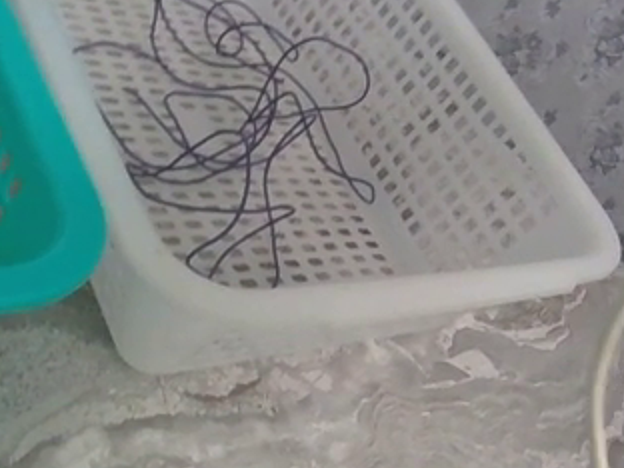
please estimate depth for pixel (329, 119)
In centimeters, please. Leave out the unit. 51.9
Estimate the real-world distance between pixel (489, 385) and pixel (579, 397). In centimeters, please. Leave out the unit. 7.3
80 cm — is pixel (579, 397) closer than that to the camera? Yes
